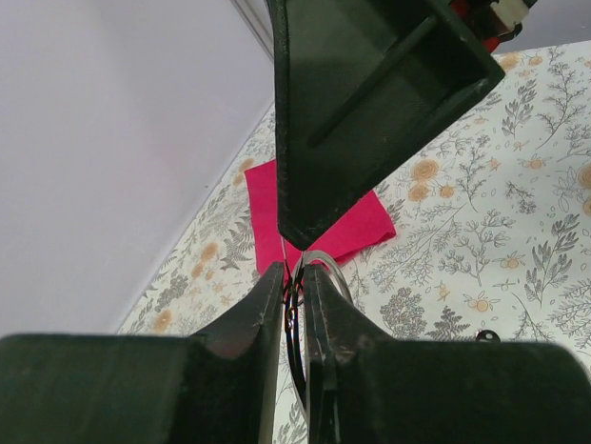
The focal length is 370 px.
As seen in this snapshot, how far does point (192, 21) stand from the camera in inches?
29.92

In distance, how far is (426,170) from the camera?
0.530m

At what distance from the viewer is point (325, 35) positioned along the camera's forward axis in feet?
0.347

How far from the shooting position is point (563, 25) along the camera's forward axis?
54.4 cm

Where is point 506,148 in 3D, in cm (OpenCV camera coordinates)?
(27.7, -9.7, 47.8)

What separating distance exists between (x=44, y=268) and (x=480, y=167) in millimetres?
712

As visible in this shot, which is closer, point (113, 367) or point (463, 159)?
point (113, 367)

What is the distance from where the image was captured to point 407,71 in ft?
0.356

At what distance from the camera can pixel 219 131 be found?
0.847 m

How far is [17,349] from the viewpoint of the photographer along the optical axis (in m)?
0.033

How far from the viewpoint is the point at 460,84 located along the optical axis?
108mm

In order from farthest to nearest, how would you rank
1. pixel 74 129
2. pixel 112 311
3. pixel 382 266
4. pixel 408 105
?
pixel 112 311 > pixel 74 129 > pixel 382 266 > pixel 408 105

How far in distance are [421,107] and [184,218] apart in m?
0.751

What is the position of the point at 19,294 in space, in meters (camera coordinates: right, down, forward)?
(-0.461, 0.122, 0.618)

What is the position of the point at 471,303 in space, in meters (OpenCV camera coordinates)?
(0.190, 0.088, 0.393)

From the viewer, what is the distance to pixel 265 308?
93mm

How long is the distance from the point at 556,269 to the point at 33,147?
74.8 centimetres

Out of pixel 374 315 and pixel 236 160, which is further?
pixel 236 160

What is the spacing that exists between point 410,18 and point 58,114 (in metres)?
0.683

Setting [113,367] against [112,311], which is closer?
[113,367]

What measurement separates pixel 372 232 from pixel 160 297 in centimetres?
43.2

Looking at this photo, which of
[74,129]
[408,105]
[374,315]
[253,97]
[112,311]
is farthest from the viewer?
[253,97]

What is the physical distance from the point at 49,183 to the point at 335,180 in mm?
664
